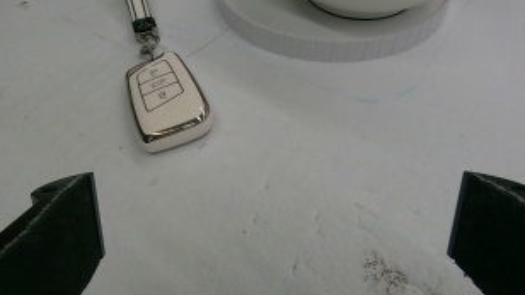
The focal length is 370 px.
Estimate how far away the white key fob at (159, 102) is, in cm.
19.6
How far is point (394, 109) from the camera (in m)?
0.205
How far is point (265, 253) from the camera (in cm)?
15.9
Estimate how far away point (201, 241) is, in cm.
16.4
